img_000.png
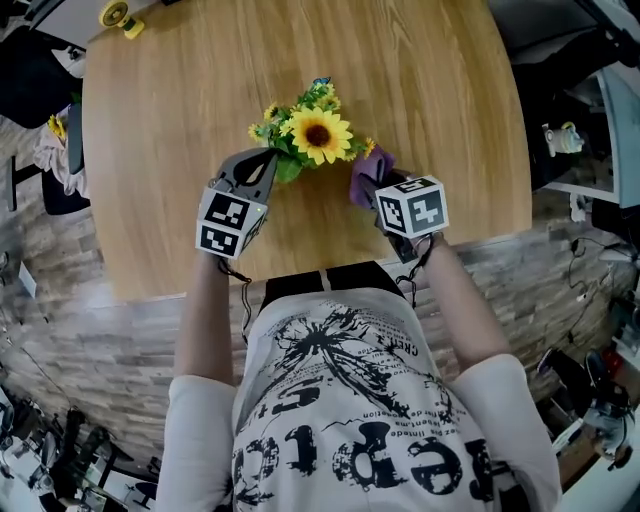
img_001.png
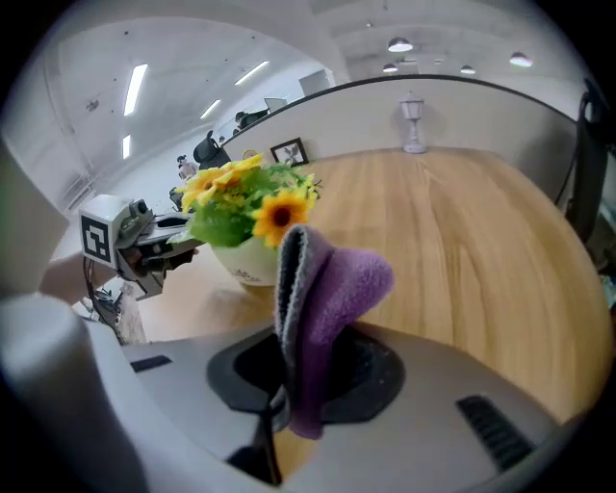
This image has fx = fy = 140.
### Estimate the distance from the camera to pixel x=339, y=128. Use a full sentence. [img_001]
The image puts pixel x=339, y=128 at a depth of 45.2 cm.

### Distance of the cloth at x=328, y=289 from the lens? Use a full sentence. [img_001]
The cloth at x=328, y=289 lies at roughly 6.9 cm from the camera.

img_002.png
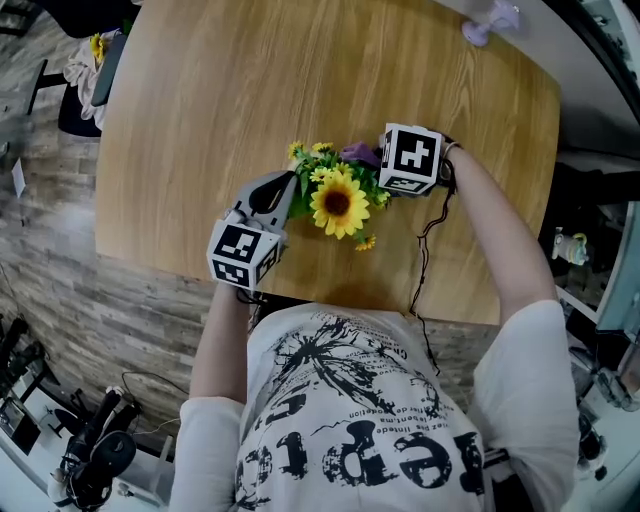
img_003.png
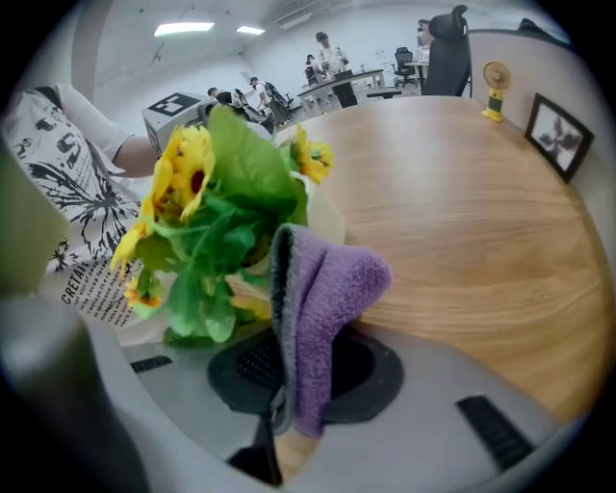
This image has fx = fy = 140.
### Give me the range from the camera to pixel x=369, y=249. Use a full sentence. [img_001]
The range from the camera to pixel x=369, y=249 is 18.5 cm.

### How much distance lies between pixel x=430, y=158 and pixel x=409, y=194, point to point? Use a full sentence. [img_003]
Going straight from pixel x=430, y=158 to pixel x=409, y=194 covers 9.4 cm.

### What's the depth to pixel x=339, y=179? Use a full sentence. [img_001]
Looking through the camera, pixel x=339, y=179 is about 36.6 cm away.

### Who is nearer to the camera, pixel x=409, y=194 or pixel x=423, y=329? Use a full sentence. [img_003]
Looking at pixel x=409, y=194 and pixel x=423, y=329, the camera sits closer to pixel x=423, y=329.

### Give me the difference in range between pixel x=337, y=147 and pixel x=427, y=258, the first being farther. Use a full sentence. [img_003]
Taking pixel x=427, y=258 as the reference, pixel x=337, y=147 is farther away by 15.9 cm.

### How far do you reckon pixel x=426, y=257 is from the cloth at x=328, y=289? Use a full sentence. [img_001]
As the crow flies, pixel x=426, y=257 to the cloth at x=328, y=289 is 15.3 cm.

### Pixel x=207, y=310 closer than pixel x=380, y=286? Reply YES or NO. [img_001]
NO

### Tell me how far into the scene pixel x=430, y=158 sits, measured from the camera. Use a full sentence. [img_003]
Along the camera's viewing axis, pixel x=430, y=158 is 16.5 cm out.

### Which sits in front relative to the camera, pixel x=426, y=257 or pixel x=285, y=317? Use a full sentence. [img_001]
Comparing pixel x=426, y=257 with pixel x=285, y=317, the nearer to the camera is pixel x=285, y=317.

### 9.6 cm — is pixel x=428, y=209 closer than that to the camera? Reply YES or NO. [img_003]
NO

